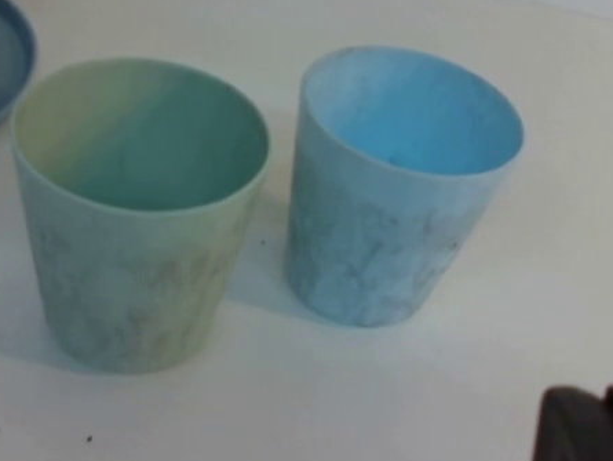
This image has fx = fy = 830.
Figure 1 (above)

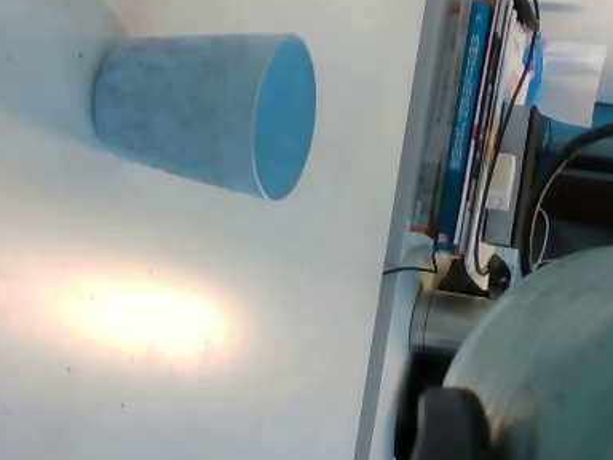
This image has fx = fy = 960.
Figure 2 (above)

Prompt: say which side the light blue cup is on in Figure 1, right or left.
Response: right

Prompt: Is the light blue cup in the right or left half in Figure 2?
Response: left

